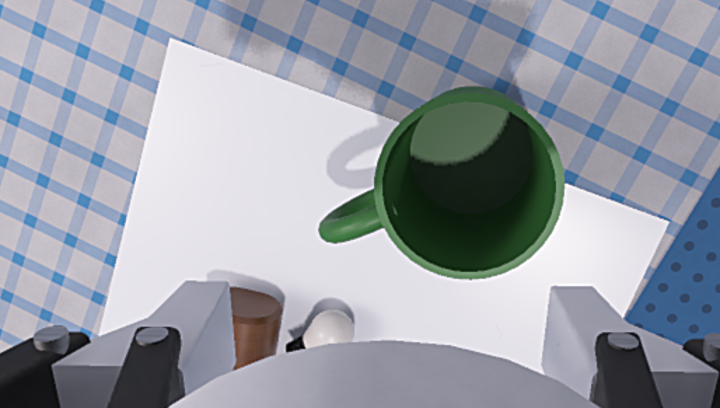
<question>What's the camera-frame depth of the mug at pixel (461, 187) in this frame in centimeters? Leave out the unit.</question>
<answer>30.9</answer>
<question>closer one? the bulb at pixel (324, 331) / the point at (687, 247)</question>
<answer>bulb at pixel (324, 331)</answer>
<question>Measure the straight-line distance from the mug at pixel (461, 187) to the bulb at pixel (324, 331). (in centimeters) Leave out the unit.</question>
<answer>10.3</answer>
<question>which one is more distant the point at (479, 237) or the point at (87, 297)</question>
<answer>point at (87, 297)</answer>
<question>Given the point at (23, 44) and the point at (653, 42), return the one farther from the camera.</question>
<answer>point at (23, 44)</answer>
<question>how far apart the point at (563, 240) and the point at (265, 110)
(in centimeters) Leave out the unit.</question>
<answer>16.9</answer>
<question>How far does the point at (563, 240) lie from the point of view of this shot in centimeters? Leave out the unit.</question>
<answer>30.8</answer>
